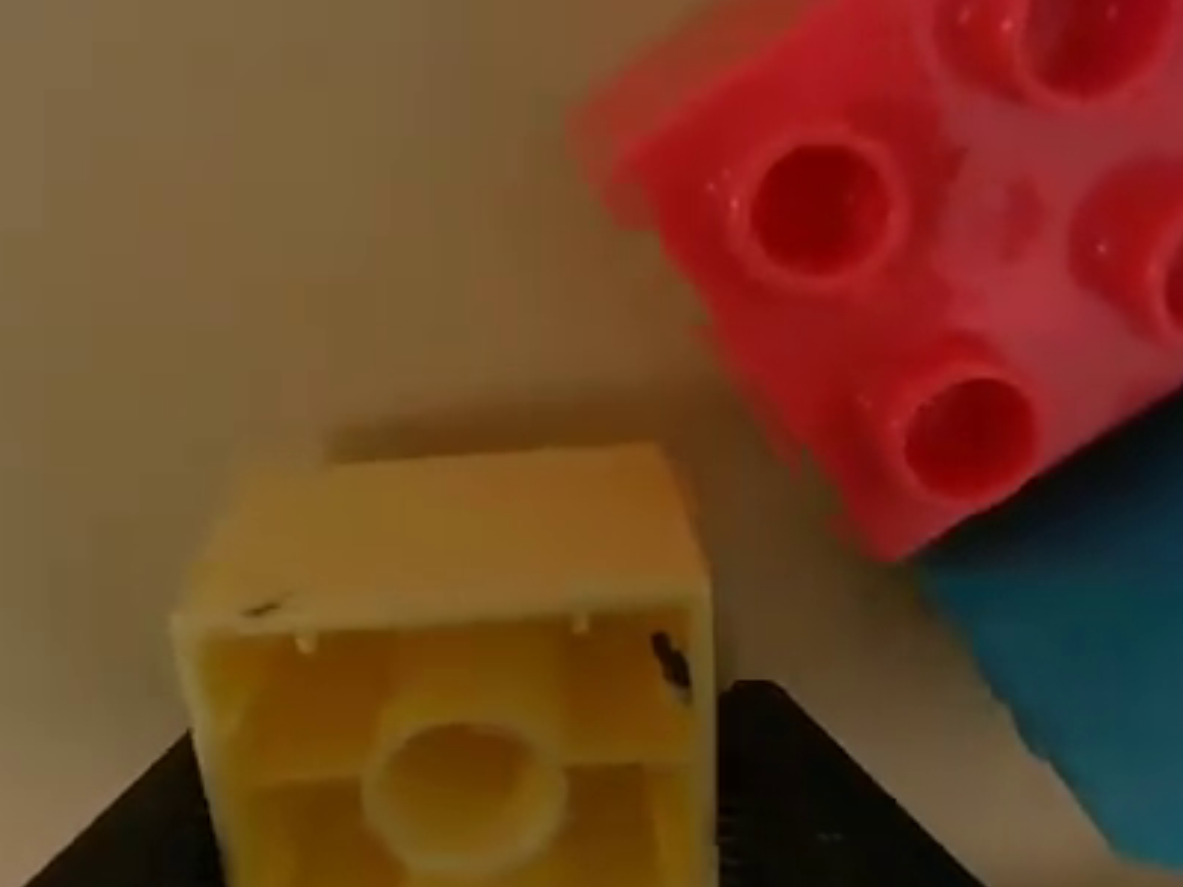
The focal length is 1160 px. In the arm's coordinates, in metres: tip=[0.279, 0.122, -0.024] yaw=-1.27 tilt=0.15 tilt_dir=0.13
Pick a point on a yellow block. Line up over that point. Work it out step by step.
Yellow block: at (474, 755)
Going straight down, the gripper lands at: (501, 755)
Error right in the picture ≈ -0.002 m
Error up in the picture ≈ 0.013 m
Picture right, in the arm's axes = (cos(yaw), sin(yaw)) = (cos(-1.27), sin(-1.27)) = (0.296, -0.955)
Picture up, in the arm's axes = (-sin(yaw), cos(yaw)) = (0.955, 0.296)
Move = error right * picture right + error up * picture up = -0.002 * (0.296, -0.955) + 0.013 * (0.955, 0.296) = (0.012, 0.006) m
New position = tip + move = (0.279, 0.122) + (0.012, 0.006) = (0.291, 0.128) m
Distance to move = sqrt(0.012^2 + 0.006^2) = 0.013 m
Lined up to begin with (within 0.02 m)? 0.013 < 0.02, so yes
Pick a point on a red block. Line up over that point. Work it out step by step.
Red block: at (1001, 164)
Going straight down, the gripper lands at: (501, 755)
Error right in the picture ≈ 0.026 m
Error up in the picture ≈ 0.051 m
Picture right, in the arm's axes = (cos(yaw), sin(yaw)) = (cos(-1.27), sin(-1.27)) = (0.296, -0.955)
Picture up, in the arm's axes = (-sin(yaw), cos(yaw)) = (0.955, 0.296)
Move = error right * picture right + error up * picture up = 0.026 * (0.296, -0.955) + 0.051 * (0.955, 0.296) = (0.056, -0.010) m
New position = tip + move = (0.279, 0.122) + (0.056, -0.010) = (0.335, 0.112) m
Distance to move = sqrt(0.056^2 + (-0.010)^2) = 0.057 m
Lined up to begin with (within 0.02 m)? 0.057 >= 0.02, so no
